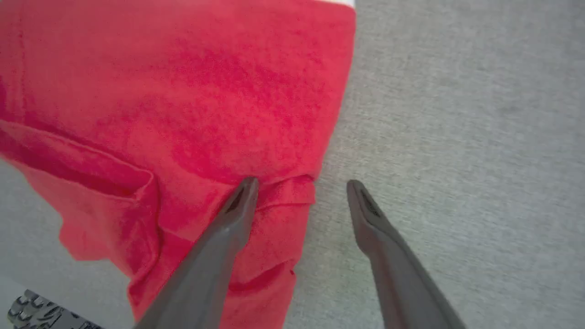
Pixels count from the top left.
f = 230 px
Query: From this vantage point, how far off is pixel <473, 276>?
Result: 11.2 centimeters
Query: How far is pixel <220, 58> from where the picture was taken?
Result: 12.1 centimeters
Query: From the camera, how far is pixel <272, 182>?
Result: 11.5 centimeters
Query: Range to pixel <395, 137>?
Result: 11.7 centimeters
